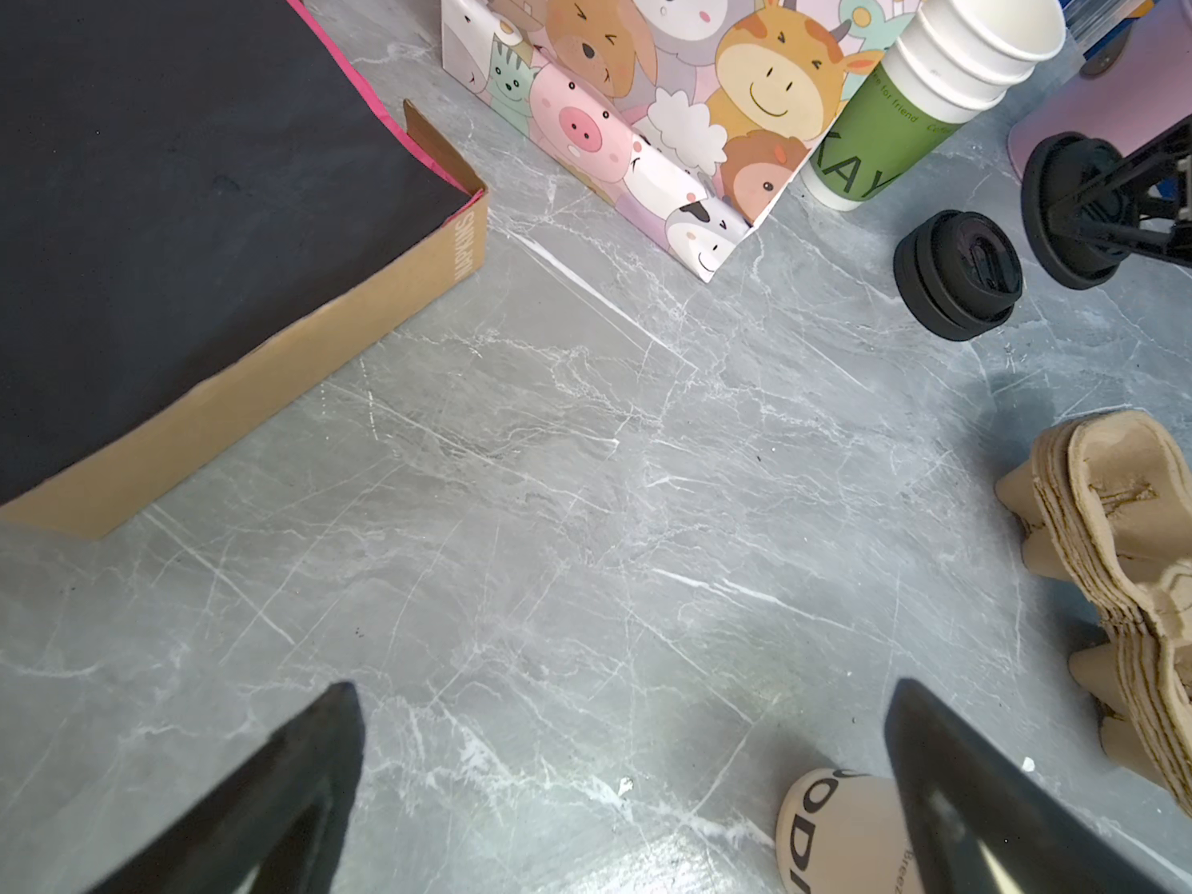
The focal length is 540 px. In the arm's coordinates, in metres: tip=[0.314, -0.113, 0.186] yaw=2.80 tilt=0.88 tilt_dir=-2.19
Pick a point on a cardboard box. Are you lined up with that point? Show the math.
Cardboard box: pixel (253, 387)
Spot straight below the gripper: (514, 661)
Offset right in the image ≈ -0.115 m
Offset up in the image ≈ 0.098 m
Image right, in the arm's axes = (cos(yaw), sin(yaw)) = (cos(2.80), sin(2.80)) = (-0.942, 0.335)
Image up, in the arm's axes = (-sin(yaw), cos(yaw)) = (-0.335, -0.942)
Move = offset right × image right + offset up × image up = -0.115 × (-0.942, 0.335) + 0.098 × (-0.335, -0.942) = (0.075, -0.131) m
Target = tip + move = (0.314, -0.113) + (0.075, -0.131) = (0.389, -0.244) m
Distance to move = √(0.075² + (-0.131)²) = 0.151 m
Lined up (within 0.02 m)? 0.151 ≥ 0.02, so no
